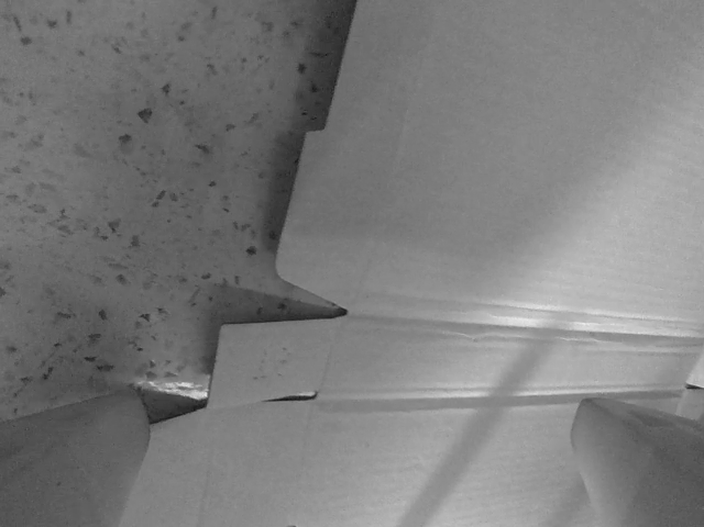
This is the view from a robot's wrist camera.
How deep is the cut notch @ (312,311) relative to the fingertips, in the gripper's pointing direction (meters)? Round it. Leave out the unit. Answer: 0.03
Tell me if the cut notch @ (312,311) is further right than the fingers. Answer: no
